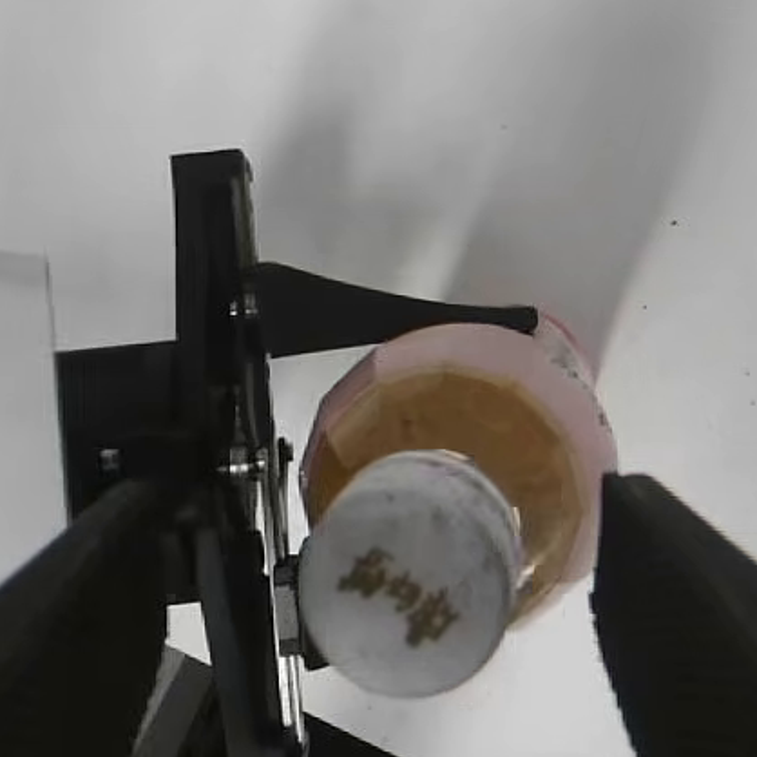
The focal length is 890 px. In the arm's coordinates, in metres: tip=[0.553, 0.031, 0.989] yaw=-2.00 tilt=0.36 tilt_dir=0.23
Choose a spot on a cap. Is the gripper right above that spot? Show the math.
Cap: pixel (413, 574)
Going straight down, the gripper lands at: (383, 544)
Error right in the image ~ 0.005 m
Error up in the image ~ -0.002 m
Image right, in the arm's axes = (cos(yaw), sin(yaw)) = (cos(-2.00), sin(-2.00)) = (-0.416, -0.909)
Image up, in the arm's axes = (-sin(yaw), cos(yaw)) = (0.909, -0.416)
Move = error right * image right + error up * image up = 0.005 * (-0.416, -0.909) + (-0.002) * (0.909, -0.416) = (-0.004, -0.004) m
New position = tip + move = (0.553, 0.031) + (-0.004, -0.004) = (0.549, 0.027) m
Length of the move = sqrt((-0.004)**2 + (-0.004)**2) = 0.006 m
Lined up (within 0.02 m)? 0.006 < 0.02, so yes
